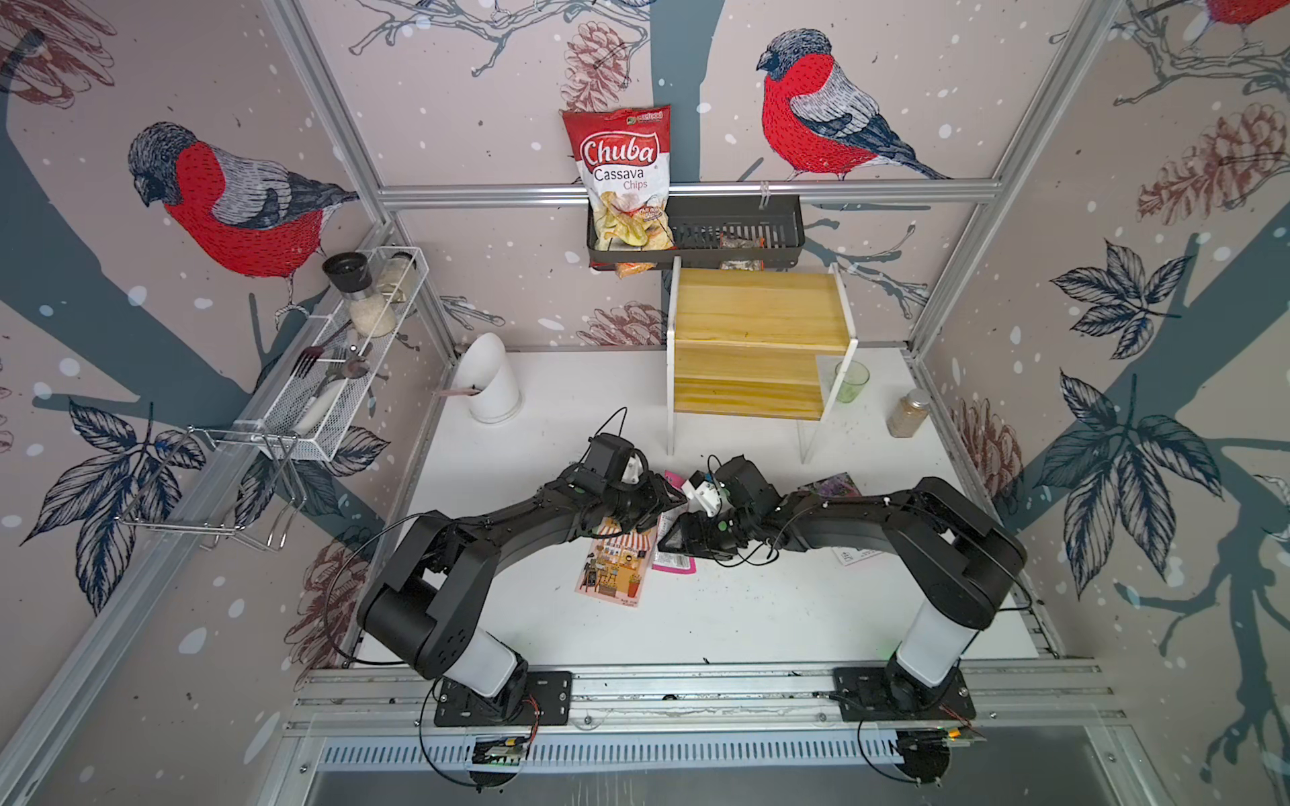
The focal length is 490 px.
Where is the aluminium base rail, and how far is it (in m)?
(645, 717), 0.736 m
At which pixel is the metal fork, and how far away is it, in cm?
(308, 359), 71.7 cm
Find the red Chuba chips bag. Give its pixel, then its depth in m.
(622, 154), 0.830 m
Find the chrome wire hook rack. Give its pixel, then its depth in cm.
(216, 485), 58.2 cm
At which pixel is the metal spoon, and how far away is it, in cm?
(355, 367), 71.9 cm
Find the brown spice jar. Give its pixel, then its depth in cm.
(909, 414), 99.9 cm
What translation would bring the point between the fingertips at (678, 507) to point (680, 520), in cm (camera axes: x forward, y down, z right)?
-7.0, 0.5, 0.2
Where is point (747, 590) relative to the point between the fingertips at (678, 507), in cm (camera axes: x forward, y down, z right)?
-1.7, 14.2, 12.1
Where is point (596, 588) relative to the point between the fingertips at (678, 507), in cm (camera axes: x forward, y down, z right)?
-1.8, 13.7, -14.4
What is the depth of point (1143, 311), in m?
0.688
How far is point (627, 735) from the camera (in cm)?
72.1
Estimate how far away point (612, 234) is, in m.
0.883
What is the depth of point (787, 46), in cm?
79.9
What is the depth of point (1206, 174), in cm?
60.5
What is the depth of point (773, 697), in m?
0.757
